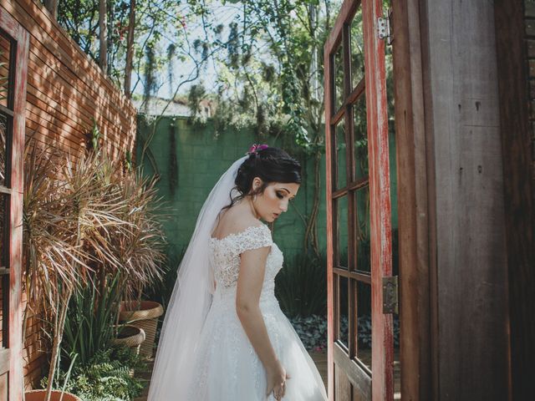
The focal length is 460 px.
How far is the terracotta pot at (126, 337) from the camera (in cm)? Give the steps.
Edges: (117, 330), (144, 340)
True span ≈ 24.5 cm
Span in the image = sqrt((144 - 117)^2 + (340 - 330)^2) = 29 px
Distance = focal length * true span / span in the image = 460 * 24.5 / 29 = 388.6 cm
